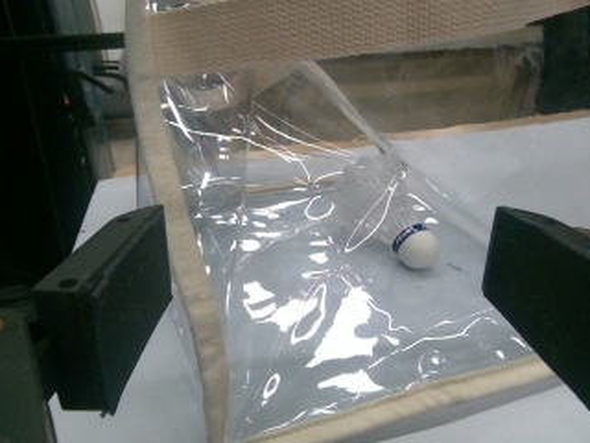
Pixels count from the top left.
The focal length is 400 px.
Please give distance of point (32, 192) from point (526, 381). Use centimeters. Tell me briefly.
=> Around 136.1 cm, point to point.
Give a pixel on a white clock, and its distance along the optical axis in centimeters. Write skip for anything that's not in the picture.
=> skip
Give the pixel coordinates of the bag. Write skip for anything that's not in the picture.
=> (283, 305)
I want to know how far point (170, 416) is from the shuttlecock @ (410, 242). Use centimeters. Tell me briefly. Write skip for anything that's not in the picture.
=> Somewhere around 18.7 cm.
